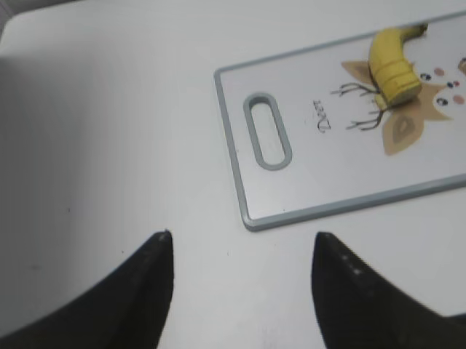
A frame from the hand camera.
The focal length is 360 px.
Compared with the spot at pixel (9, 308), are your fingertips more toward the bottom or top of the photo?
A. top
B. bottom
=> A.
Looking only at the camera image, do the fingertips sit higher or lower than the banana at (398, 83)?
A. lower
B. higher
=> A.
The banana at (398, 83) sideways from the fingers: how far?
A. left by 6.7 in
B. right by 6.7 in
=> B.
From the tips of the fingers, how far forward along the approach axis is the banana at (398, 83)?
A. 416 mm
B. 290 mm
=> B.
